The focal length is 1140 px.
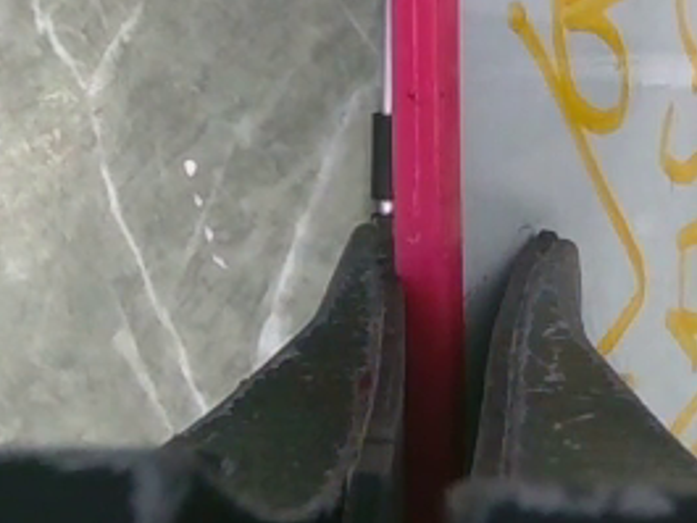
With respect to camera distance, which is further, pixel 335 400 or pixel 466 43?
pixel 466 43

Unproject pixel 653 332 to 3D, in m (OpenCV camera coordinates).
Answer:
(0.052, 0.012, 0.191)

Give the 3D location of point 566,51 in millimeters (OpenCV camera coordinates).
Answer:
(29, -28, 147)

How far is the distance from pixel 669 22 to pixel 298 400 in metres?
0.119

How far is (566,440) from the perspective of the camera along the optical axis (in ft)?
0.272

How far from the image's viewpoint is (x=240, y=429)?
0.088 meters

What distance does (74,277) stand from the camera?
349mm

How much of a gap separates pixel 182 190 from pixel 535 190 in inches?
8.63

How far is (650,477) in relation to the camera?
76 mm

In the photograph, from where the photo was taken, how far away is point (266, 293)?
1.174ft

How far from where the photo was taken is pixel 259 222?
353 mm

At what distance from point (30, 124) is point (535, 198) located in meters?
0.230

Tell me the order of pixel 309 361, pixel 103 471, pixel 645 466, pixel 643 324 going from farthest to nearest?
pixel 643 324
pixel 309 361
pixel 645 466
pixel 103 471

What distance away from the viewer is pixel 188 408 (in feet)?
1.187

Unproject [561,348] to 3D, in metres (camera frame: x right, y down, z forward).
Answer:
(0.019, 0.008, 0.103)

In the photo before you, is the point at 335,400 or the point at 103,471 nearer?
the point at 103,471

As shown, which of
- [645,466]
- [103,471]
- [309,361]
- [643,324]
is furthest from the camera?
[643,324]

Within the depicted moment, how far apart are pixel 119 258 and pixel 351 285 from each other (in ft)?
0.786

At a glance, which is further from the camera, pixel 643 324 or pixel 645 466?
pixel 643 324

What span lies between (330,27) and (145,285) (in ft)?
0.309

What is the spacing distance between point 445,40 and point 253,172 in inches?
9.24

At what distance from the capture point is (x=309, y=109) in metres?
0.347

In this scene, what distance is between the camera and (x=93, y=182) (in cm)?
34.4
